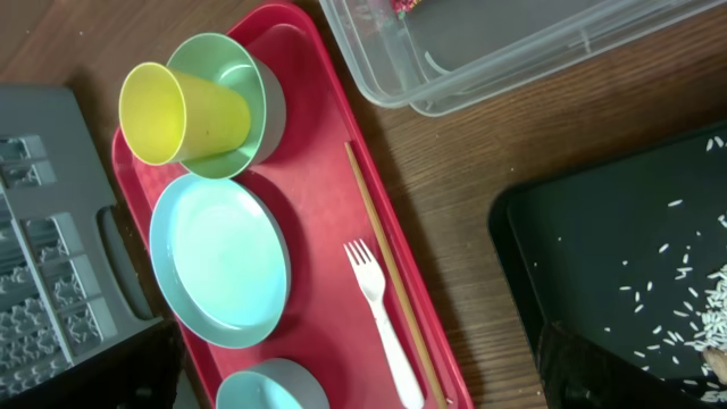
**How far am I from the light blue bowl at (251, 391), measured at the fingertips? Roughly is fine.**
34cm

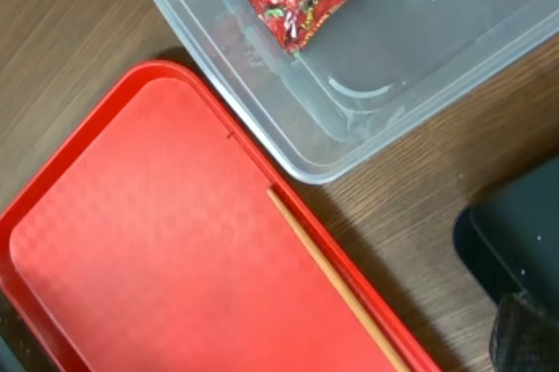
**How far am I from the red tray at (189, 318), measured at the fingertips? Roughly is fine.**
37cm

